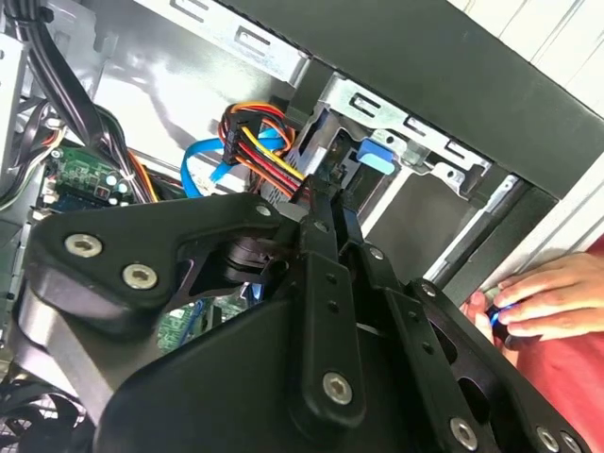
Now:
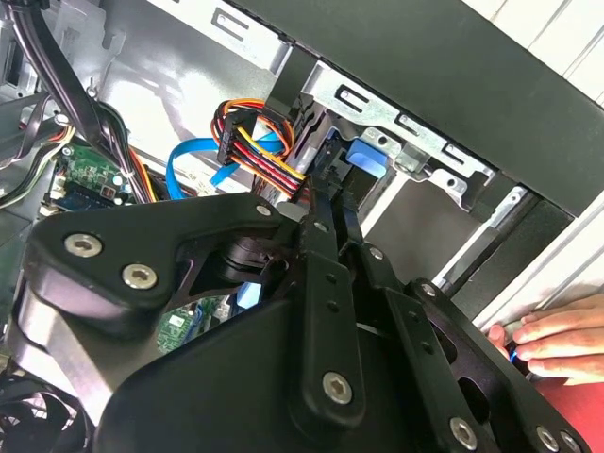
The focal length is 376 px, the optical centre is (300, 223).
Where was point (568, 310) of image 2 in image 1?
[540, 272]
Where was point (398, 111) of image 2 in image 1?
[407, 115]
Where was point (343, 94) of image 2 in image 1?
[357, 101]
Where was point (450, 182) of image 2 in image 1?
[450, 174]
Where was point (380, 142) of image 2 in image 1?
[388, 141]
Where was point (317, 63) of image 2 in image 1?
[333, 74]
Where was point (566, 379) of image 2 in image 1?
[541, 336]
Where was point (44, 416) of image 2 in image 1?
[54, 416]
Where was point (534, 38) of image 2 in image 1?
[509, 23]
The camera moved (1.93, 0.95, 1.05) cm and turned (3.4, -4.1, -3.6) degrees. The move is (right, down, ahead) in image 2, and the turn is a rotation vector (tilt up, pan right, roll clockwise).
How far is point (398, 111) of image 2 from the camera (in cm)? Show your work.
In image 1: (407, 115)
Lens distortion: small
With the camera's turn undone = (407, 115) rotated by (-3.4, 4.1, 3.6) degrees = (441, 144)
Shift in x = 441 - 398 = 43 px
Pixels from centre = 441 - 300 = 141 px
Depth = (focal length * move right - pixels from centre * move ahead) / shift = (376 * 1.93 - 141 * 1.05) / 43 = (725.68 - 148.05) / 43 = 577.63 / 43 = 13.4 cm
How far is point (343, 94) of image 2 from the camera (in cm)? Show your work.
In image 1: (357, 101)
Lens distortion: small
With the camera's turn undone = (357, 101) rotated by (-3.4, 4.1, 3.6) degrees = (391, 128)
Shift in x = 391 - 343 = 48 px
Pixels from centre = 391 - 300 = 91 px
Depth = (focal length * move right - pixels from centre * move ahead) / shift = (376 * 1.93 - 91 * 1.05) / 48 = (725.68 - 95.55) / 48 = 630.13 / 48 = 13.1 cm
